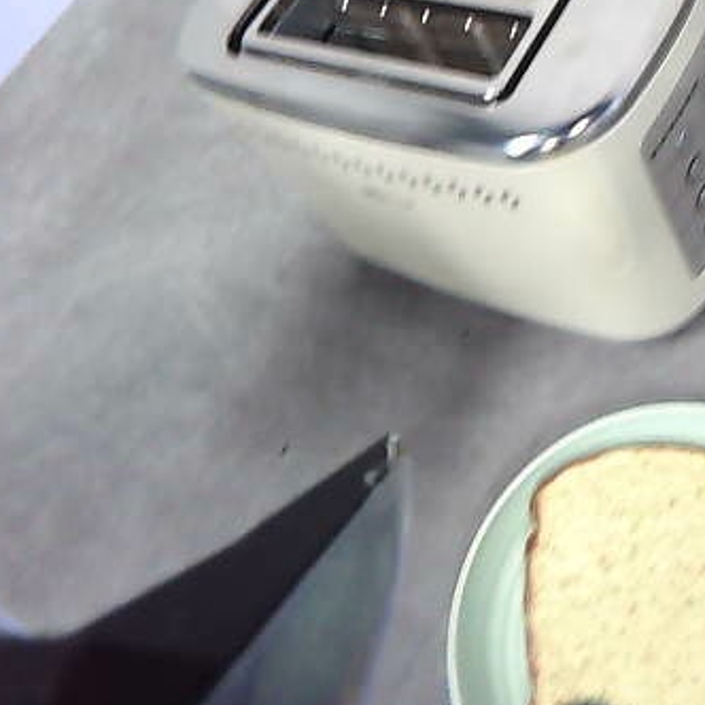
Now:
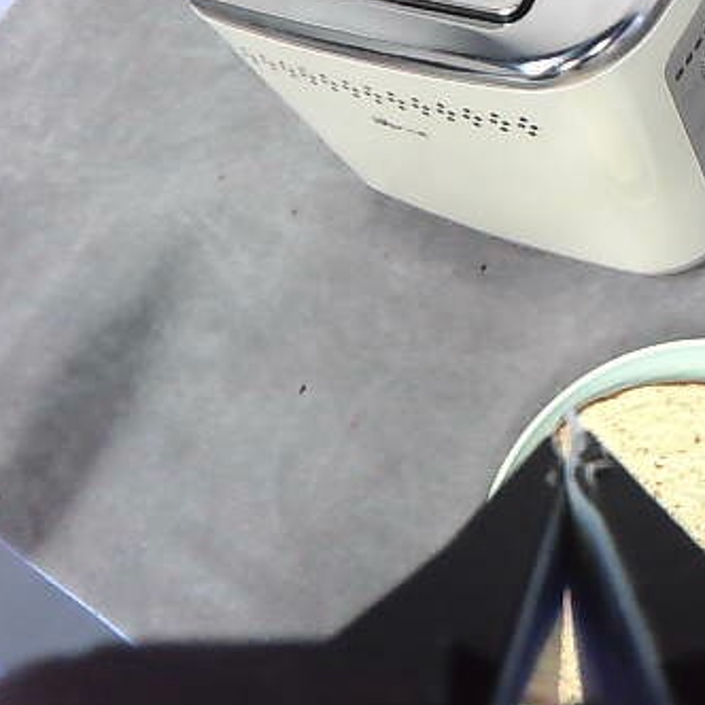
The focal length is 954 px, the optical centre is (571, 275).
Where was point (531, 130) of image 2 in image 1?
[513, 204]
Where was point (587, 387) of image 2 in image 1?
[565, 450]
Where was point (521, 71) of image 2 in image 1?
[504, 149]
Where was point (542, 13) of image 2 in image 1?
[525, 96]
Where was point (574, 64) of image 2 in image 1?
[554, 144]
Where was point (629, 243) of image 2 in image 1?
[607, 311]
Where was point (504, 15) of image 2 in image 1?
[489, 97]
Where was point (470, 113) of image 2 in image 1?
[455, 187]
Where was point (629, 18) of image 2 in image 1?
[607, 102]
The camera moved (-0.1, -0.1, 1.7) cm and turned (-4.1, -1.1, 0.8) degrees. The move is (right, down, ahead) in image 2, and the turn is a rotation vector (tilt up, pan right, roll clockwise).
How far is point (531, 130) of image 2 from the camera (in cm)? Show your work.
Same point in image 1: (513, 204)
Lens distortion: small
Corrected for the turn = (513, 204) rotated by (4.1, 1.1, -0.8) degrees = (530, 136)
Parallax in y = 136 - 130 = 6 px, too small to triangulate
Depth by eye ≈ 37.5 cm
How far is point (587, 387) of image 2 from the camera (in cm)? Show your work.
Same point in image 1: (565, 450)
Lens distortion: small
Corrected for the turn = (565, 450) rotated by (4.1, 1.1, -0.8) degrees = (585, 380)
Parallax in y = 380 - 387 = -7 px, too small to triangulate
Depth by eye ≈ 45.7 cm
